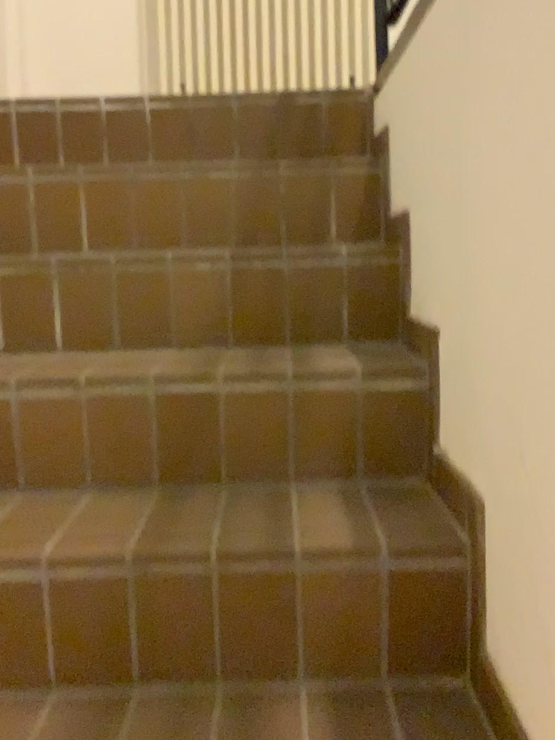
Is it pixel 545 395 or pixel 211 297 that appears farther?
pixel 211 297

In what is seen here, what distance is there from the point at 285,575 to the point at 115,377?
17.6 inches

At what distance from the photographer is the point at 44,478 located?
1.47 m

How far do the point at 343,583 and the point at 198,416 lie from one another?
38 centimetres

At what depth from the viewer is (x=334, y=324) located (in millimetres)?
1713

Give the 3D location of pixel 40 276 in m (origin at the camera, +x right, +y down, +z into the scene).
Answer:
(-0.47, -0.19, 1.85)

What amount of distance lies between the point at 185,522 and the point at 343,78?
232 cm

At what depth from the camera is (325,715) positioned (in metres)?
1.14

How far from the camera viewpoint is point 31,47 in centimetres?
332

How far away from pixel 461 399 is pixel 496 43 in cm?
45

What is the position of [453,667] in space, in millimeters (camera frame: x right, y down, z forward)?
(220, 370, 1220)

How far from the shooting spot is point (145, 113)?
2279 mm

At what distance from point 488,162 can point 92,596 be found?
712mm

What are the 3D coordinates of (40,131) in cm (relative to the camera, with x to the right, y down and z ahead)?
(-58, -58, 225)

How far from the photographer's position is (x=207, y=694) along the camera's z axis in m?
1.20

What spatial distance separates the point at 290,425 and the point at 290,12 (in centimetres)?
221

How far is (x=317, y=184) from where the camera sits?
6.49 feet

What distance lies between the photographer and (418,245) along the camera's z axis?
60.7 inches

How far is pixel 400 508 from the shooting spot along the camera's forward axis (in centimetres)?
140
